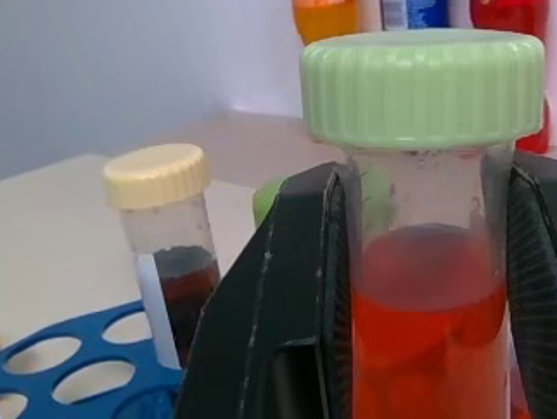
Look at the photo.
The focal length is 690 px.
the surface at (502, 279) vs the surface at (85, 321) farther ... the surface at (85, 321)
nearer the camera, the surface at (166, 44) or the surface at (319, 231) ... the surface at (319, 231)
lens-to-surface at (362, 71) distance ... 0.080m
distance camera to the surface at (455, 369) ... 0.099m
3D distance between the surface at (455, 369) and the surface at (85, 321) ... 0.219m
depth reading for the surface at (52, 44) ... 1.045m
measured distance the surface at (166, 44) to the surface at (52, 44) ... 0.261m
